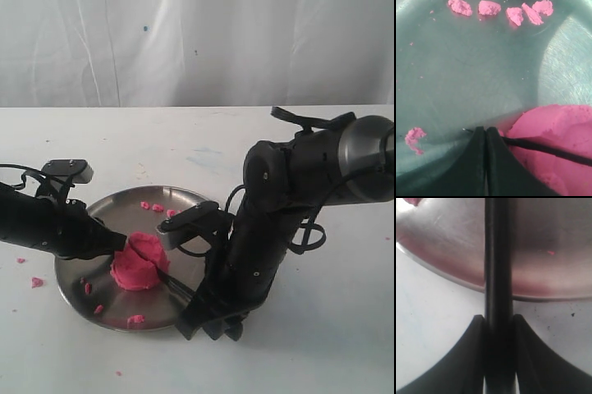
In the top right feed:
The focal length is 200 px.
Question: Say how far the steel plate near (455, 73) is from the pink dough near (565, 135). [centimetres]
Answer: Approximately 7.8 centimetres.

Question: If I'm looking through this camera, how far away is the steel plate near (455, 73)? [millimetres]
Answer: Approximately 134 millimetres.

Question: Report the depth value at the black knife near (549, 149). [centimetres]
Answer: Approximately 11.6 centimetres.

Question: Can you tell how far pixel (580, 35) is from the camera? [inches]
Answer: Approximately 7.6 inches.

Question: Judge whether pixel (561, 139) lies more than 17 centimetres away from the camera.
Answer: No.

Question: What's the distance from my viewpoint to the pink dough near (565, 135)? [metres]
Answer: Approximately 0.118 metres.

